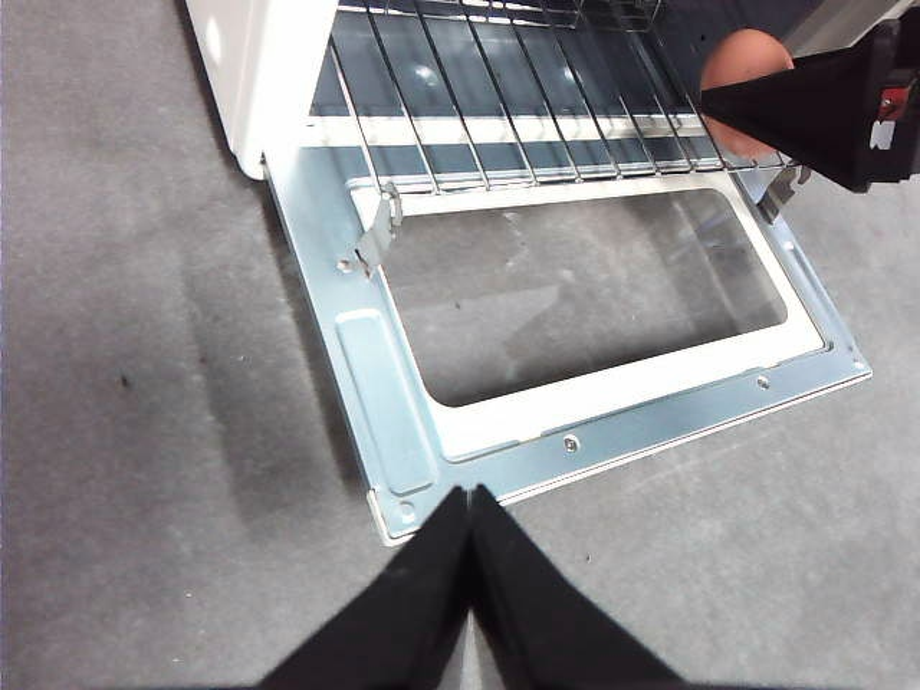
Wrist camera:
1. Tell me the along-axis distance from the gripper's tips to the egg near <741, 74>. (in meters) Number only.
0.233
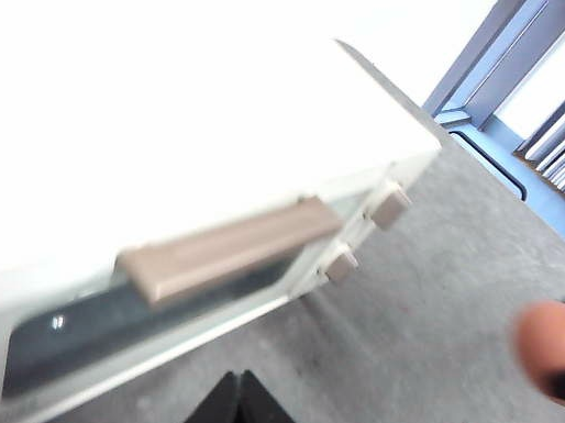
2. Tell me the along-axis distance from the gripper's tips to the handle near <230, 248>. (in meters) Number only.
0.120
